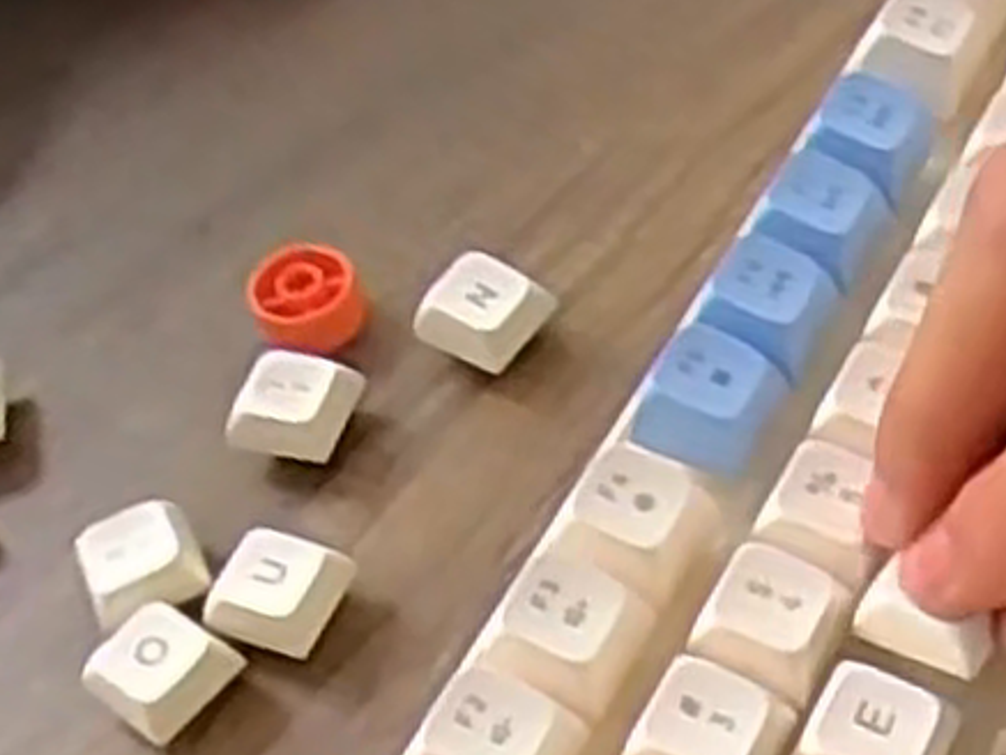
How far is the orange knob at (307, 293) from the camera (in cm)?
31.3
